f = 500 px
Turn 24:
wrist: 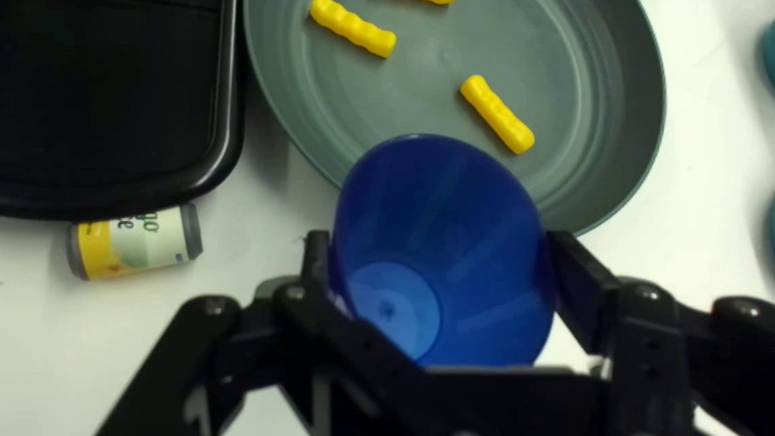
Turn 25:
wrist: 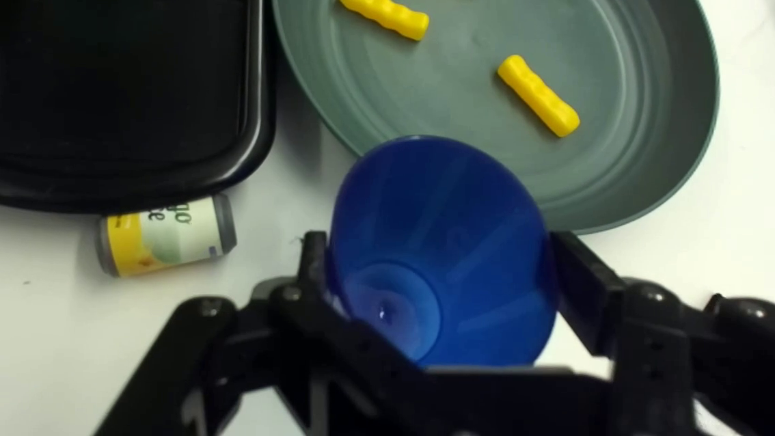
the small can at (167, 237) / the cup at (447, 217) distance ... 11.1 centimetres
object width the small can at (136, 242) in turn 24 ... 2.4 centimetres
